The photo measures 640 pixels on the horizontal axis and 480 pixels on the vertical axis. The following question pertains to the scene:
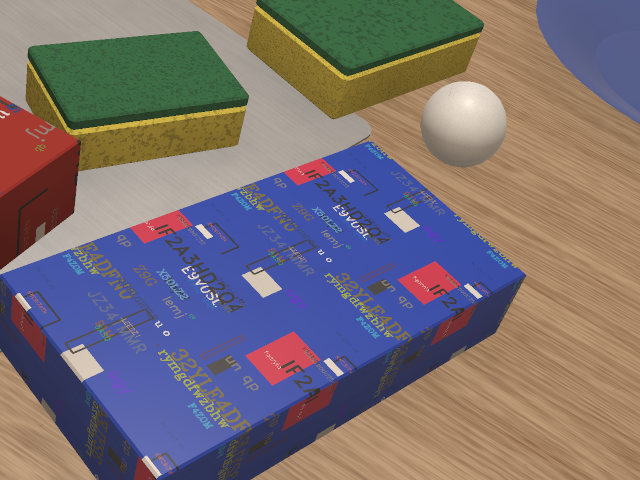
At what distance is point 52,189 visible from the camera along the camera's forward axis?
15.02 inches

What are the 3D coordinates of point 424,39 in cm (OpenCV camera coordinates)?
(5.5, -10.6, 51.8)

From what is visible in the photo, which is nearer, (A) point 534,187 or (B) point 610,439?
(B) point 610,439

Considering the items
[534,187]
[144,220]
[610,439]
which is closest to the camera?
[610,439]

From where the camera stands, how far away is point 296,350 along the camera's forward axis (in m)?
0.33

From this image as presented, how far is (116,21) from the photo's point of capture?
522 mm

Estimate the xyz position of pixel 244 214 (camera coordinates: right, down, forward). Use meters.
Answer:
(-0.029, -0.010, 0.378)

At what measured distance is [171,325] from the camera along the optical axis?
32.8 cm

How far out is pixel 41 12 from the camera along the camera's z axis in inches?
20.12

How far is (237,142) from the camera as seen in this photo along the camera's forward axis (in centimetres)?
46.5

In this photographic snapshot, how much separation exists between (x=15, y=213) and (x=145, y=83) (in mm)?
99

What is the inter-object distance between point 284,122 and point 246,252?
0.473 feet

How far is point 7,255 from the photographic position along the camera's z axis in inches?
14.77

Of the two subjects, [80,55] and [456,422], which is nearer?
[456,422]

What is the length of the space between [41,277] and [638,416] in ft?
0.80

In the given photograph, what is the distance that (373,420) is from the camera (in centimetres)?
36.9

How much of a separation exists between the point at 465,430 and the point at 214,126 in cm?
17.8

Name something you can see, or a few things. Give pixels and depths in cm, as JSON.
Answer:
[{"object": "ball", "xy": [463, 124], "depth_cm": 47.2}]
